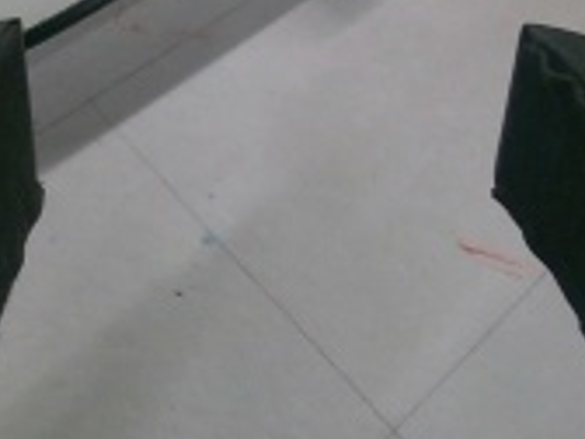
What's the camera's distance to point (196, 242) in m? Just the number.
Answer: 0.153
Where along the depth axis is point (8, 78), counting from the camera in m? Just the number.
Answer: 0.096
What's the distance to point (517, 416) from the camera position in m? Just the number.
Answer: 0.146
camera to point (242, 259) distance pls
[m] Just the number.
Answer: 0.152
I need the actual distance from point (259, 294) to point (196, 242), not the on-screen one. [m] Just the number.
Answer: 0.016
